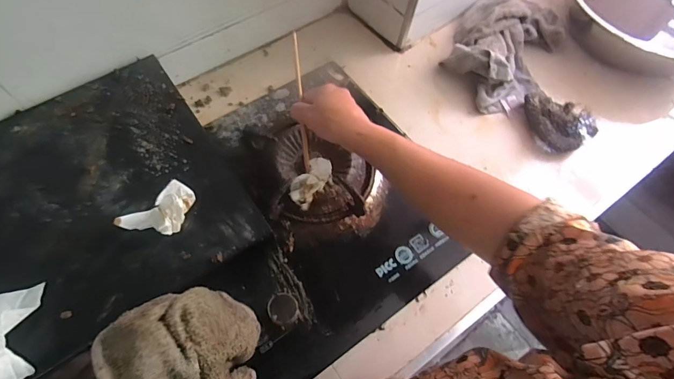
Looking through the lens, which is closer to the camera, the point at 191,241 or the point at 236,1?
the point at 191,241

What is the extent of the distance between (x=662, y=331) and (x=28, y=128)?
26.01 inches

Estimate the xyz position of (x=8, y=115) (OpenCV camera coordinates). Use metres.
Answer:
(-0.463, -0.104, 0.497)

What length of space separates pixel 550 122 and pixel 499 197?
1.175ft

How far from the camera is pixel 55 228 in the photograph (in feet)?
1.379

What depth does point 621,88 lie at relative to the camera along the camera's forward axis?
721mm

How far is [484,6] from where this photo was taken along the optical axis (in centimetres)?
75.5

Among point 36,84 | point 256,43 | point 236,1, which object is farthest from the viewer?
point 256,43

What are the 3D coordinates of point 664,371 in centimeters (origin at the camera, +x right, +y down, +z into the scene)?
(16.3, 9.1, 20.2)

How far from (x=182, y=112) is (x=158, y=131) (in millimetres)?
42

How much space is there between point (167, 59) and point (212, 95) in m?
0.090

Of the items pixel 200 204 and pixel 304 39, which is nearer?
pixel 200 204

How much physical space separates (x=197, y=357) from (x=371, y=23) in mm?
678

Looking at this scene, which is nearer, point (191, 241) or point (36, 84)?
point (191, 241)

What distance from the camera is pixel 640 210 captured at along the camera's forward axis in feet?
4.761

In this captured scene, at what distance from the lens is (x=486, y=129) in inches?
26.02

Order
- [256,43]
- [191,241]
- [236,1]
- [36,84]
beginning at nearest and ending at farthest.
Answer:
[191,241] → [36,84] → [236,1] → [256,43]

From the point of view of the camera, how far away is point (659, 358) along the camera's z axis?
0.204m

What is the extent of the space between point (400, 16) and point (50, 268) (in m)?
0.653

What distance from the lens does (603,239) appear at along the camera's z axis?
301 mm

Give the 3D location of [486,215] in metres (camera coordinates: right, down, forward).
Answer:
(0.140, 0.025, 0.366)

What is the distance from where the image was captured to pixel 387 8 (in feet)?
2.283

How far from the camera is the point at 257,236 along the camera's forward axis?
43.8 cm
